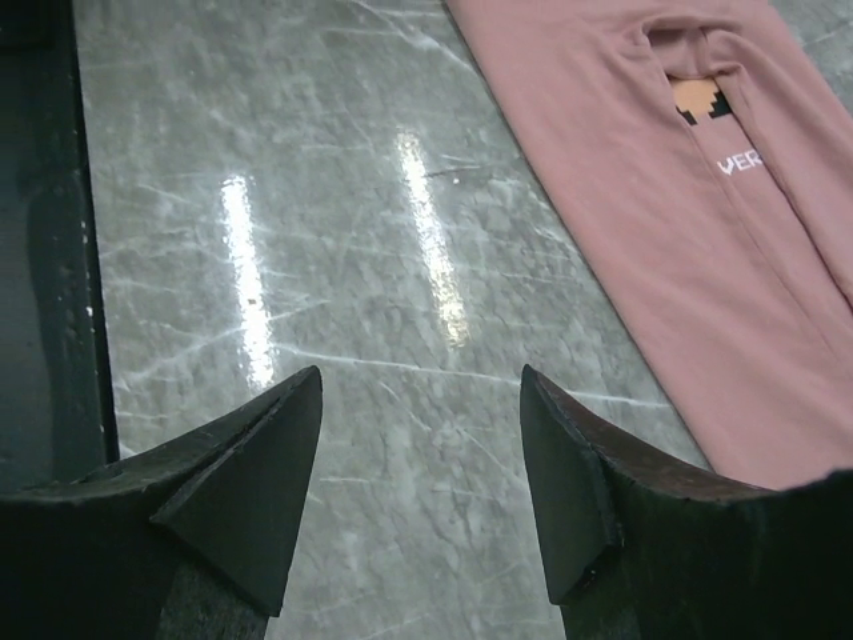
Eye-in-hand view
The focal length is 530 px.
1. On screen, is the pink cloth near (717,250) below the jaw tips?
No.
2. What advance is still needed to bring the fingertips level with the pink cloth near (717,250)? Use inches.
I'd say 7.7 inches.
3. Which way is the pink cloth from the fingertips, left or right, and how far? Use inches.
It comes to 8.1 inches right.
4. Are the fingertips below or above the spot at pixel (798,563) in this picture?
The fingertips appear above the spot at pixel (798,563) in the picture.
